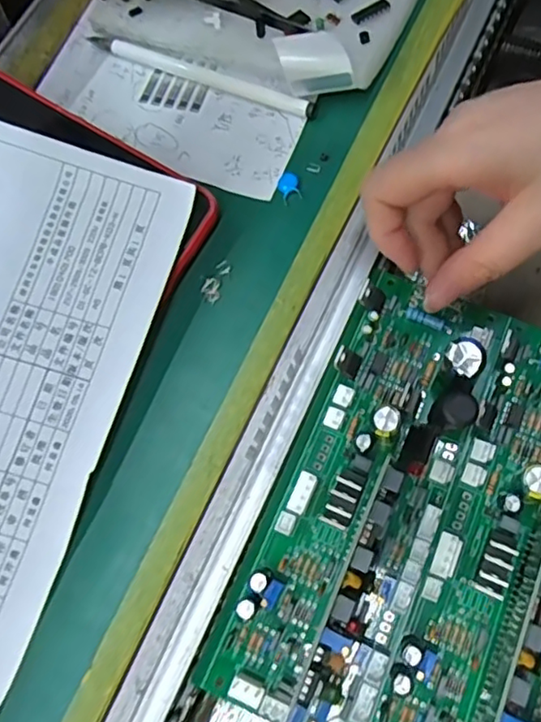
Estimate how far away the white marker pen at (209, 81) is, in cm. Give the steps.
Opposite edges: (108, 44), (308, 111)
Physical size across the view ≈ 10.5 cm
Size in pixels = √((308 - 108)² + (111 - 44)²) = 211 px
Focal length ≈ 610 px
Depth = focal length × physical size / size in pixels = 610 × 10.5 / 211 = 30.4 cm
